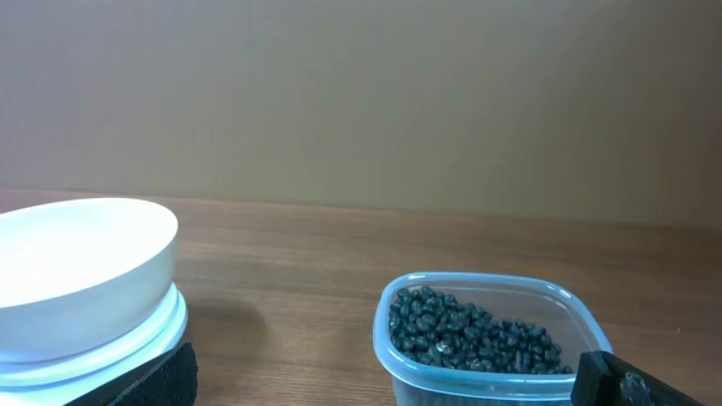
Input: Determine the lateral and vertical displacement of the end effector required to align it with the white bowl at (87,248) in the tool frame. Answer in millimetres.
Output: left by 284mm, down by 103mm
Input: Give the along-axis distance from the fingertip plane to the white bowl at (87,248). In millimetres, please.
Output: about 250mm
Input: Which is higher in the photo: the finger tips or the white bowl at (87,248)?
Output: the white bowl at (87,248)
